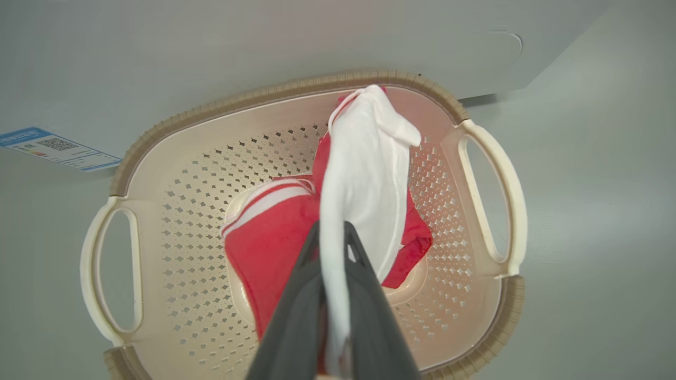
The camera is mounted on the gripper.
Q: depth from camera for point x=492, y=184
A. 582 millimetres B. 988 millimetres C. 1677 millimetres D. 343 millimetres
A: D. 343 millimetres
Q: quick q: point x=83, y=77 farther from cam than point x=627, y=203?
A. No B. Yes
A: A. No
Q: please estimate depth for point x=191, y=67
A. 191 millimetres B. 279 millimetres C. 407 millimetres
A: A. 191 millimetres
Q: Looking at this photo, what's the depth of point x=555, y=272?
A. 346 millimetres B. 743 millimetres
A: A. 346 millimetres
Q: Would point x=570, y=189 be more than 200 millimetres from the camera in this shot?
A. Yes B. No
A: A. Yes
